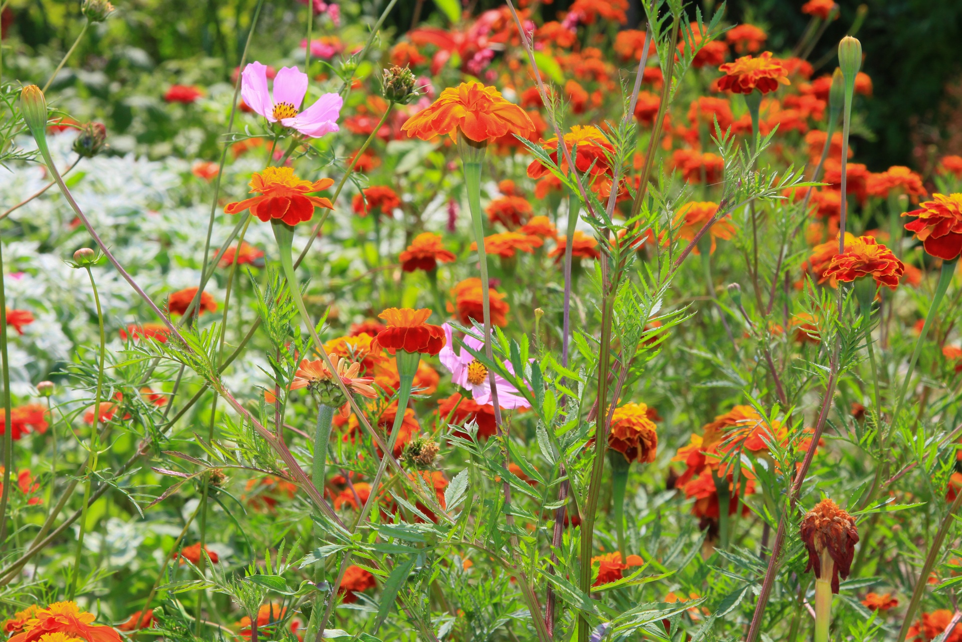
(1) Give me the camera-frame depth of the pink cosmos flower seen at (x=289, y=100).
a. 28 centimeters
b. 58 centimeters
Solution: b
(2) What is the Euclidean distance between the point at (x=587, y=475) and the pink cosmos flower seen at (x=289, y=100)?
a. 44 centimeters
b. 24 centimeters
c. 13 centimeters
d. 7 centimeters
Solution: b
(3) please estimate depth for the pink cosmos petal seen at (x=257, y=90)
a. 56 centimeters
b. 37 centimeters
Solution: a
